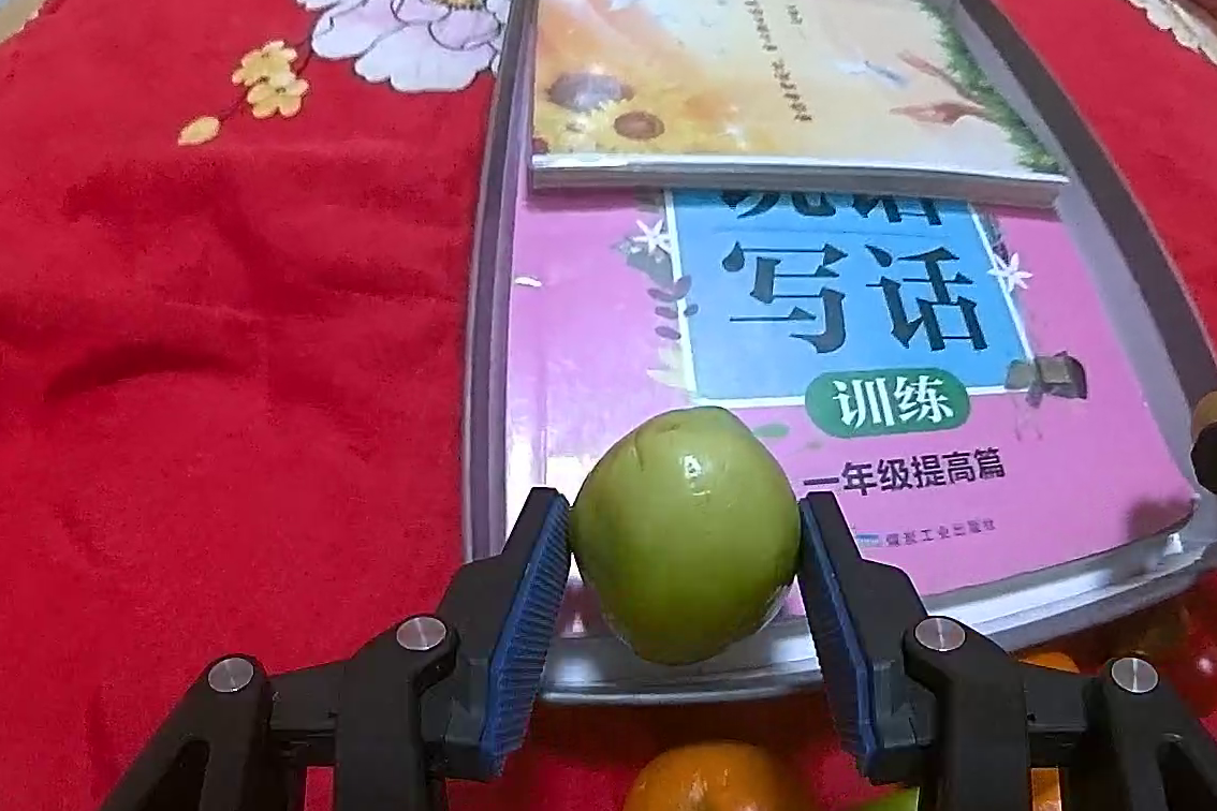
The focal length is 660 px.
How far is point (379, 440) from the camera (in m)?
0.155
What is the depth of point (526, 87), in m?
0.211
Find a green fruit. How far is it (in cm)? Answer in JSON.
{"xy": [687, 514], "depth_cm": 9.8}
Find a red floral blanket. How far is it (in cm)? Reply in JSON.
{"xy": [156, 344], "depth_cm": 15.7}
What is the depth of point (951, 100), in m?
0.253
